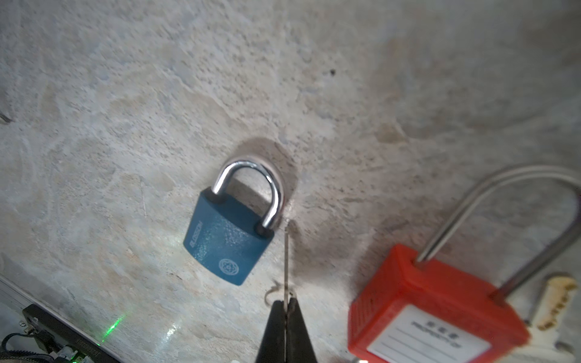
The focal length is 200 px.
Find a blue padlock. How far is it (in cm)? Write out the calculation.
Pixel: (228, 236)
Edge pixels: (203, 265), (271, 163)
Size in the image = √((271 − 203)² + (265 − 163)²) = 123 px
Physical size ≈ 5.9 cm
Depth = focal length × physical size ÷ size in the image = 200 × 5.9 ÷ 123 = 9.6 cm
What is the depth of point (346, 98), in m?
0.069
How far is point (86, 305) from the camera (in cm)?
21.6
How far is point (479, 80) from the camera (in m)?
0.057
